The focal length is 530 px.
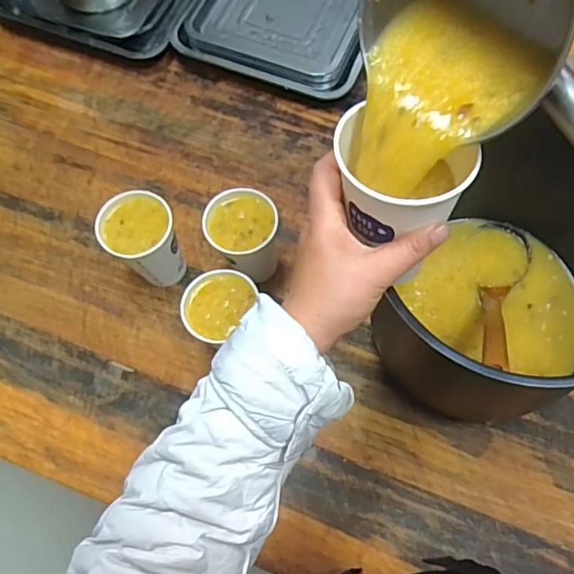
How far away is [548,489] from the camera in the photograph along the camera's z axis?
59.5 centimetres

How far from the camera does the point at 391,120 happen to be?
32.2cm

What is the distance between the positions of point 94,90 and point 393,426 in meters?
0.710

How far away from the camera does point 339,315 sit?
32.9cm

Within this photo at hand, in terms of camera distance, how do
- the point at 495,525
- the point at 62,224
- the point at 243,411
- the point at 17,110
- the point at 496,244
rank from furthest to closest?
the point at 17,110 → the point at 62,224 → the point at 496,244 → the point at 495,525 → the point at 243,411

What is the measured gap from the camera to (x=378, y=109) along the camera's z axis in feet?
1.073

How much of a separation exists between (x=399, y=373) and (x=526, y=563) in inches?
10.80

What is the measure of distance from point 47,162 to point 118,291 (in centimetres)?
25.7

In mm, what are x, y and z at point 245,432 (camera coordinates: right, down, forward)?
(-23, 88, 316)

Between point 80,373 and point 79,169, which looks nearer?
point 80,373

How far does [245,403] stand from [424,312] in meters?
0.401

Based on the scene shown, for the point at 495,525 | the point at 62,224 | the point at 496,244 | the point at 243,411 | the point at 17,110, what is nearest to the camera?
the point at 243,411

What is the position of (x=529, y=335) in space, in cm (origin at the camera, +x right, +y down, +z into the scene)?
(30.9, 6.1, 63.9)

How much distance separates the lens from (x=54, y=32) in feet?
3.173

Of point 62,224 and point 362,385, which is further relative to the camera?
point 62,224

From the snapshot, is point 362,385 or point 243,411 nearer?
point 243,411

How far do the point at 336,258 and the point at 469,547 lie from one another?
0.449 m

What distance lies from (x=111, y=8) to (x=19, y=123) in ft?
0.802

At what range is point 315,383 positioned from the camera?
0.322 meters

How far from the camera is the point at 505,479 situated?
607 mm

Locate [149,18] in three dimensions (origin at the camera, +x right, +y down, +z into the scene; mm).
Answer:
(-211, -424, 966)

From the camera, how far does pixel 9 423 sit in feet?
2.401

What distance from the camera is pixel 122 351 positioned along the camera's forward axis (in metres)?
0.748
